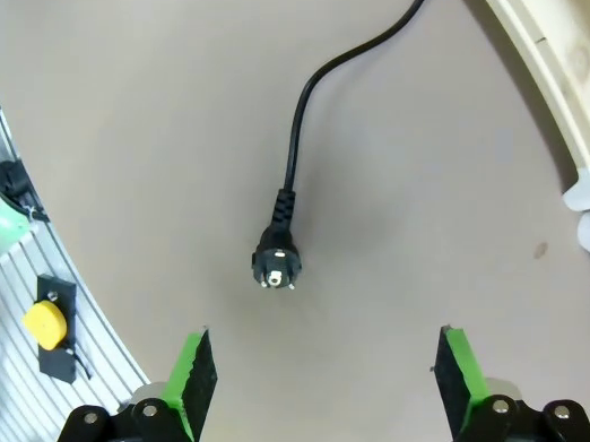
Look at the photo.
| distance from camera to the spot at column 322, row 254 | 31.7 centimetres |
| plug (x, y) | column 277, row 265 |
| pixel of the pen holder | not in this picture |
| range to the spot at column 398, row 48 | 29.5 centimetres |
